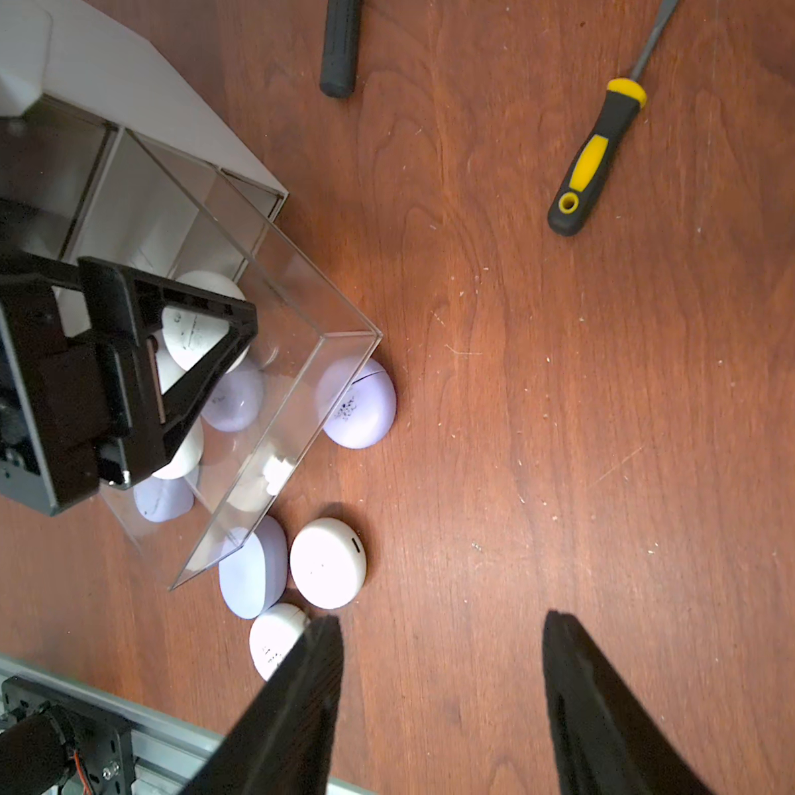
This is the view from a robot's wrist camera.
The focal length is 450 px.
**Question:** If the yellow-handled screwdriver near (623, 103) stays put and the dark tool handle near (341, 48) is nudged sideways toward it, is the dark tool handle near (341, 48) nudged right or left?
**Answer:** Right.

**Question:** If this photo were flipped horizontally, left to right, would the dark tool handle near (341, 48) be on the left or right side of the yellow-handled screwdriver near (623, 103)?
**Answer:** Right.

